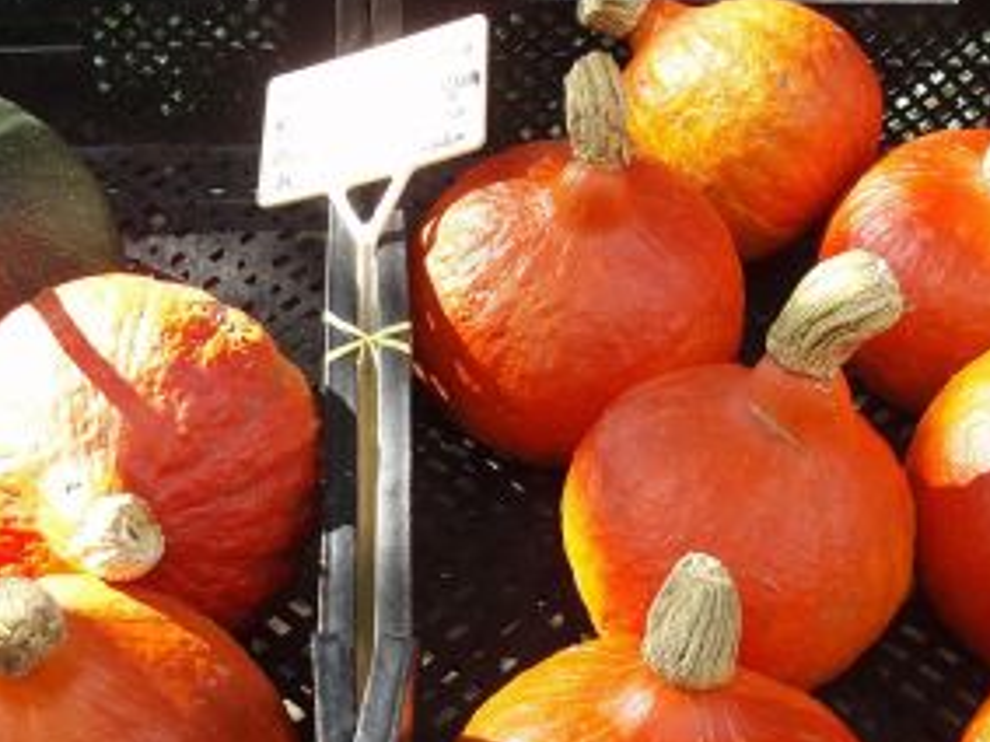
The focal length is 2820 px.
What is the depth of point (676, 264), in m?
1.232
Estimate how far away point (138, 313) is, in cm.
117.5
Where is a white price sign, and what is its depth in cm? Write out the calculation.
Location: (376, 113)
Edge pixels: (260, 166), (488, 54)
Size in pixels = √((488 - 260)² + (166 - 54)²) = 254 px
Real size ≈ 11.0 cm
Depth = focal length × real size / size in pixels = 2820 × 11.0 / 254 = 122.1 cm
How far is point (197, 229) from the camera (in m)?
1.450
